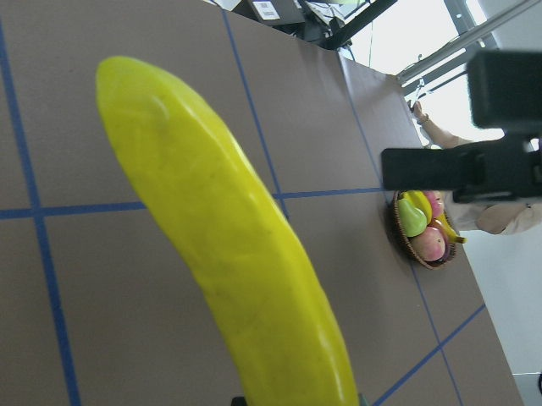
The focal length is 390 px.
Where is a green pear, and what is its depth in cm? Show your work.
Pixel: (412, 219)
Endpoints: (402, 199), (420, 233)
Span in pixels = sqrt((420 - 402)**2 + (233 - 199)**2) = 38 px
Real span ~ 9.1 cm
Distance = focal length * real span / span in pixels = 390 * 9.1 / 38 = 93.4 cm
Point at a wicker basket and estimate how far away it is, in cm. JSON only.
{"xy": [401, 238], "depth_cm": 94.3}
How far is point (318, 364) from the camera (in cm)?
12.1
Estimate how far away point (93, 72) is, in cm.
52.1
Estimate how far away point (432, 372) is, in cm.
87.3
